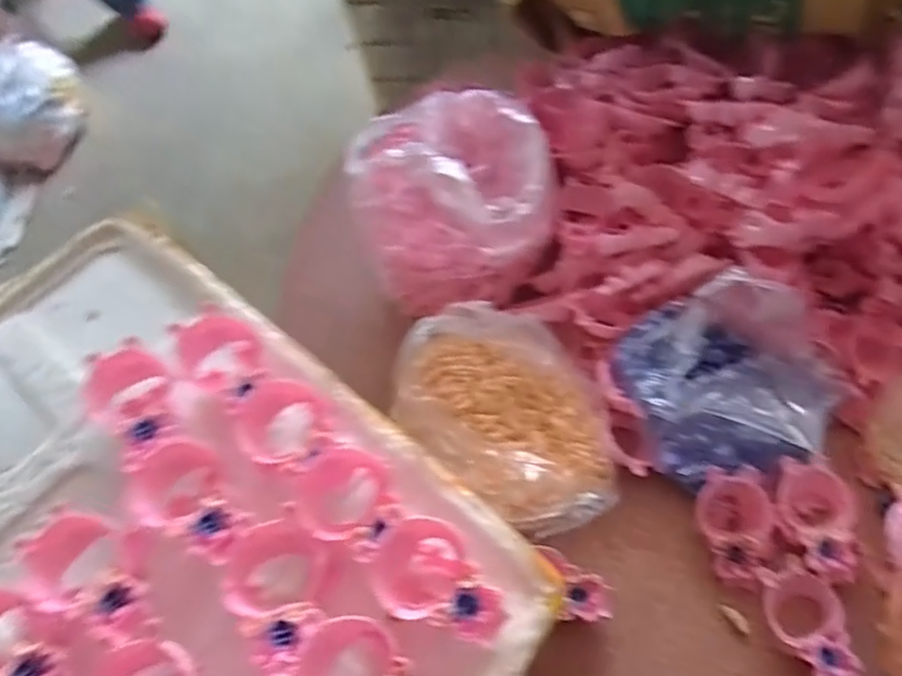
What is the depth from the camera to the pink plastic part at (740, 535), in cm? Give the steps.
Opposite edges: (744, 468), (753, 589)
True span parallel to the image plane ≈ 10.6 cm
Apparent span = √((753 - 744)² + (589 - 468)²) = 121 px
Focal length ≈ 610 px
Distance from the camera = focal length · true span / apparent span = 610 · 10.6 / 121 = 53.4 cm
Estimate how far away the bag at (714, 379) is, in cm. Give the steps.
Opposite edges: (651, 458), (835, 368)
True span parallel to the image plane ≈ 18.8 cm
Apparent span = √((835 - 651)² + (458 - 368)²) = 205 px
Distance from the camera = focal length · true span / apparent span = 610 · 18.8 / 205 = 55.9 cm
